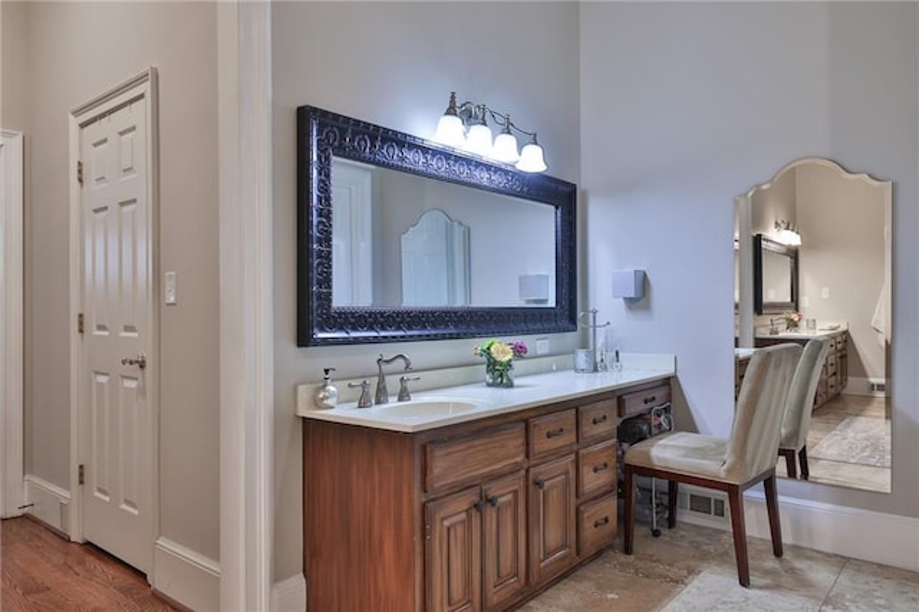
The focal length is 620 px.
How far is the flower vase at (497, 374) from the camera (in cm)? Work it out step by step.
Opposite edges: (485, 376), (513, 376)
Physical span ~ 11.8 cm
Span in pixels = 513 - 485 = 28 px
Distance = focal length * physical span / span in pixels = 620 * 11.8 / 28 = 261.3 cm
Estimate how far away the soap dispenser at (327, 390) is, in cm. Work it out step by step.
Opposite edges: (326, 367), (326, 409)
Physical span ~ 14.0 cm
Span in pixels = 409 - 367 = 42 px
Distance = focal length * physical span / span in pixels = 620 * 14.0 / 42 = 206.7 cm
